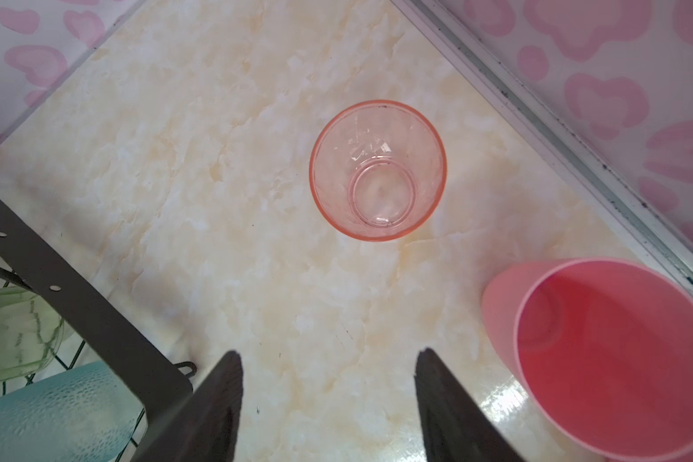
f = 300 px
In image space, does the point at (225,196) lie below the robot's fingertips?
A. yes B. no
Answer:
B
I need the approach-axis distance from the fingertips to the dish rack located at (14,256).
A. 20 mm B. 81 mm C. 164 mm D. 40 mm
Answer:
C
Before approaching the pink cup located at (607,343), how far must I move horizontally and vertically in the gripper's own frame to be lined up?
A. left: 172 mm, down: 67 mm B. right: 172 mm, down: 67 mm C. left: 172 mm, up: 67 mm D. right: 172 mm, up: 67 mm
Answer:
B
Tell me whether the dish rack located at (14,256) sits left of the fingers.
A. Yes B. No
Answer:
A
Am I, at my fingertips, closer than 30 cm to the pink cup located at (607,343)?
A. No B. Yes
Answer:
B
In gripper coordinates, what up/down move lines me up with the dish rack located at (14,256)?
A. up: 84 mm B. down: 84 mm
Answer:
B
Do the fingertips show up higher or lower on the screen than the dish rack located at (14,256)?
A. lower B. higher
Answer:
A
